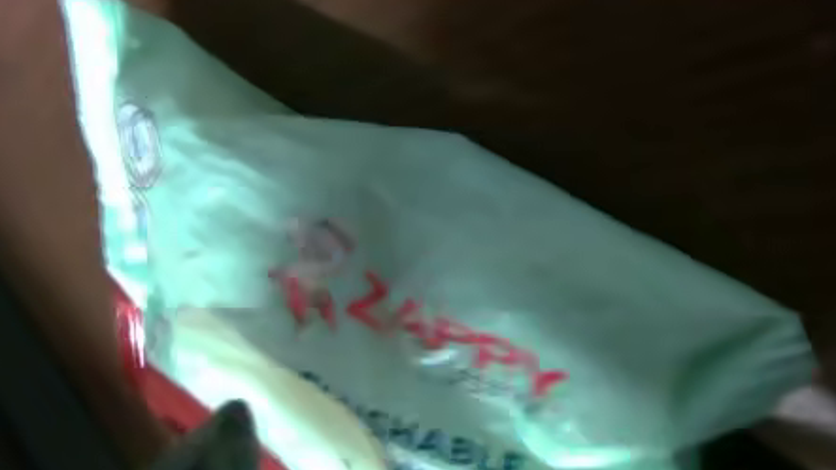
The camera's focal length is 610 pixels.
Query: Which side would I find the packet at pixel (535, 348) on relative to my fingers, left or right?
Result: Right.
